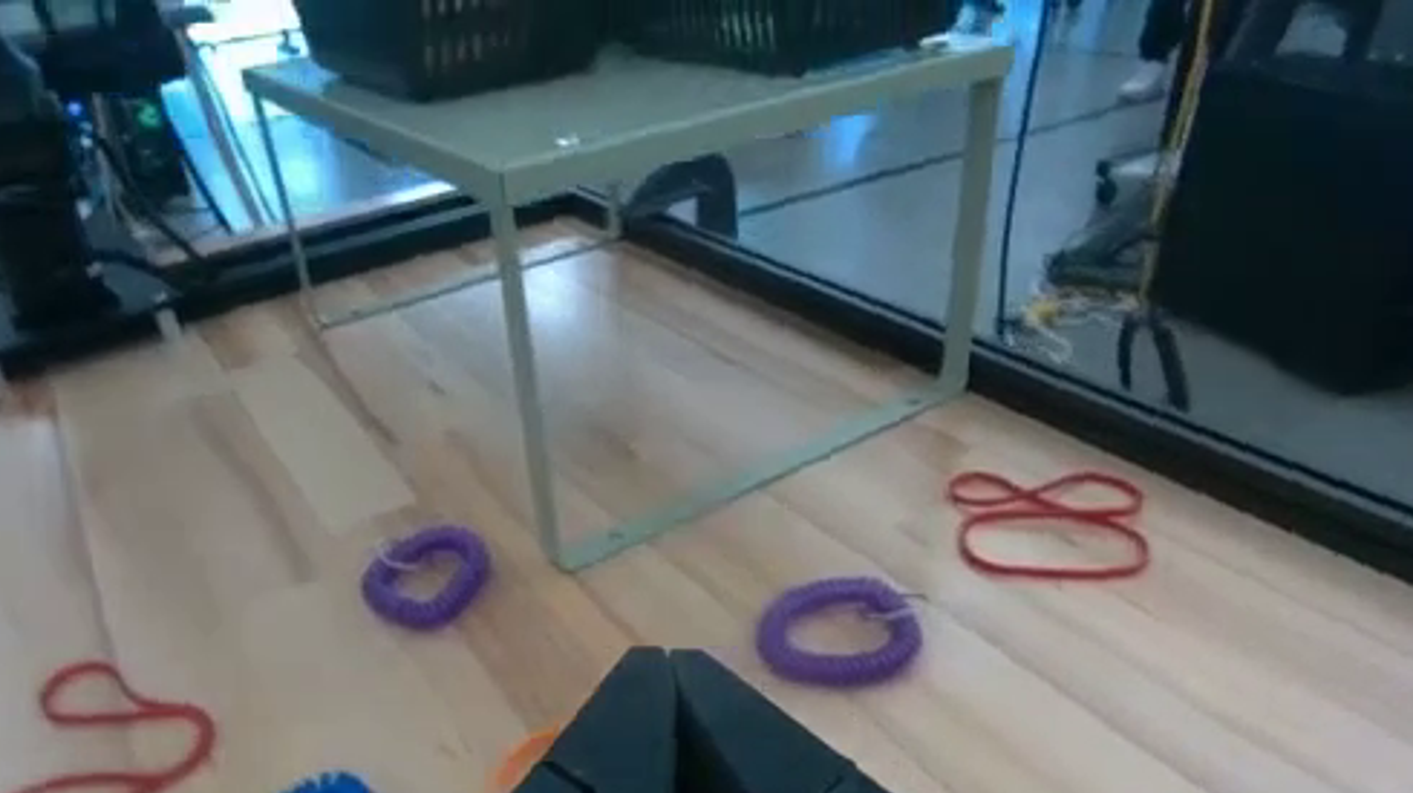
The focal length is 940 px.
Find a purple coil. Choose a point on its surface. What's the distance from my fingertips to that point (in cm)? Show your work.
Where the fingertips would meet: at (681, 683), depth ≈ 10.9 cm
Purple coil: at (820, 667), depth ≈ 30.0 cm
Forward = object depth − fingertip depth = 30.0 − 10.9 = 19.1 cm
Right of the fingertips ≈ 6.3 cm
Down from the fingertips ≈ 2.8 cm
Distance = √(forward² + right² + down²) = √(19.1² + 6.3² + 2.8²) = 20.3 cm
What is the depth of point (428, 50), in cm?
34.0
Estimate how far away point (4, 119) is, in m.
0.509
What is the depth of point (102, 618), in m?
0.367
